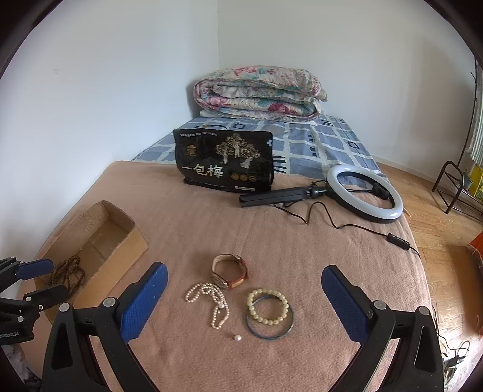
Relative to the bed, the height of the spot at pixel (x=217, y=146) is 12 cm.
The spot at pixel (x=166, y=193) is 0 cm above the bed.
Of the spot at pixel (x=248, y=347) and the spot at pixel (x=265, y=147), the spot at pixel (x=265, y=147) is higher.
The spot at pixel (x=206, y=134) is 14 cm above the bed.
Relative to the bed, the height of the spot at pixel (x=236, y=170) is 7 cm.
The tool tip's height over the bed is 16 cm.
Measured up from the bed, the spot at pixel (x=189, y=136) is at 13 cm.
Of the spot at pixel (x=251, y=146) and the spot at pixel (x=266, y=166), the spot at pixel (x=251, y=146) is higher.
